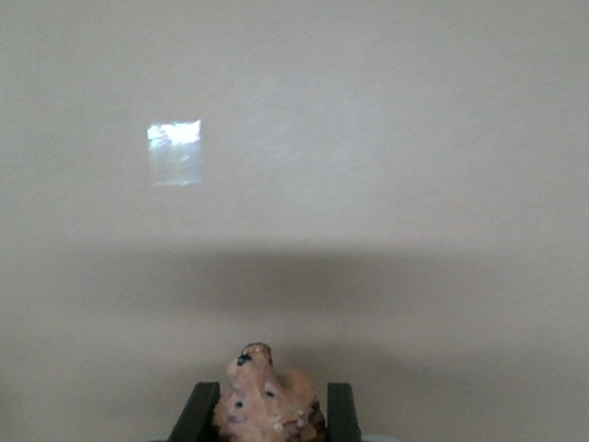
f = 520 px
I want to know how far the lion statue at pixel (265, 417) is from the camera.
5.5 in
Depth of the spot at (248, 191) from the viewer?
9.7 in
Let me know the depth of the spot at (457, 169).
9.6 in
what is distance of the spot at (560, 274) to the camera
9.6 in
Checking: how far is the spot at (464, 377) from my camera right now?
9.8 in
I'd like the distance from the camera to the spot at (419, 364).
9.8 in
